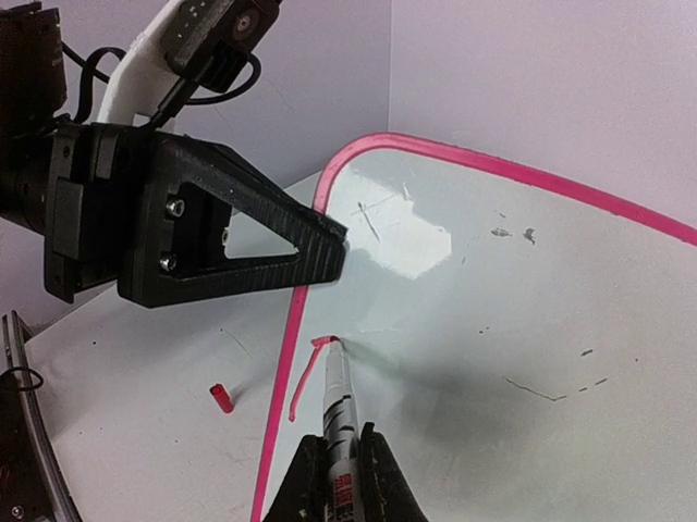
The estimated depth of pixel 329,60 from the camera is 0.566 metres.
The camera sees pixel 307,404 at a depth of 0.152 metres.
Measured from the camera, pixel 380,355 is 0.139 metres away.
The distance between the lens and pixel 437,247 is 0.127 metres.
The camera is separated from pixel 190,125 by 0.462 metres.
The estimated depth of pixel 560,15 from the camera is 0.384 metres.
